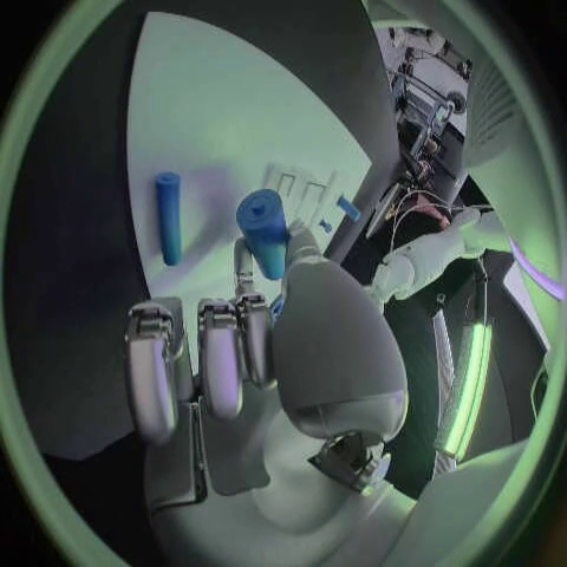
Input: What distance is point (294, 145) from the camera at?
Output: It's roughly 12.7cm from the lens.
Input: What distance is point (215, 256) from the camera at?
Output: It's roughly 14.6cm from the lens.
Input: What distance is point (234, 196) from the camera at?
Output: It's roughly 12.0cm from the lens.
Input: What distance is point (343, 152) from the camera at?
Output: It's roughly 18.5cm from the lens.
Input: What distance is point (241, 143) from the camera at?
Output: It's roughly 9.4cm from the lens.
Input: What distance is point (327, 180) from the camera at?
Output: It's roughly 20.0cm from the lens.
